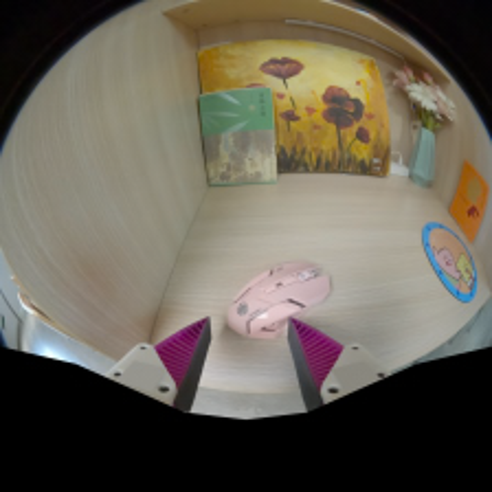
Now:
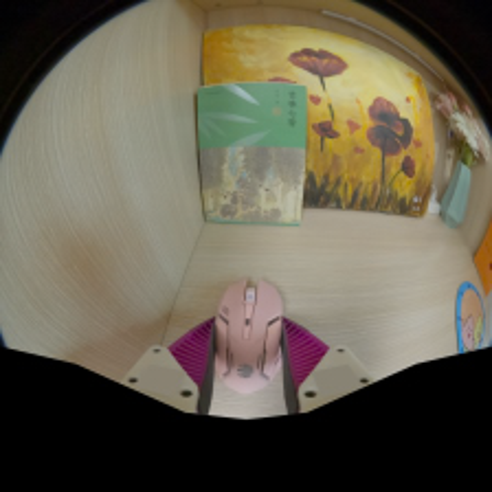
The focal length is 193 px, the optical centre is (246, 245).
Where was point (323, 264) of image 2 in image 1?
[291, 201]
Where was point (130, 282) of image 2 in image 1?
[166, 199]
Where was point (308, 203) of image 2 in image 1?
[282, 168]
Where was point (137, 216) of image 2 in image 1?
[170, 166]
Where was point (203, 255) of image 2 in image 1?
[208, 204]
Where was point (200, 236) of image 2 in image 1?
[206, 194]
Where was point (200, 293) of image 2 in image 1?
[207, 222]
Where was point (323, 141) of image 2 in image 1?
[289, 124]
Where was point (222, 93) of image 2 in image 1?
[216, 98]
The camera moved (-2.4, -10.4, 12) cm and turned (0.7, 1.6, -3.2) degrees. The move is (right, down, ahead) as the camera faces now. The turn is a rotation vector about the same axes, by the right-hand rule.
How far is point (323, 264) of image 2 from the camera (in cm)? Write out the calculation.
Match in image 1: (291, 201)
Lens distortion: too large to triangulate
Depth by eye: about 25.0 cm
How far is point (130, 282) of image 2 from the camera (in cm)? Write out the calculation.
Match in image 1: (166, 199)
Lens distortion: too large to triangulate
Depth by eye: about 14.1 cm
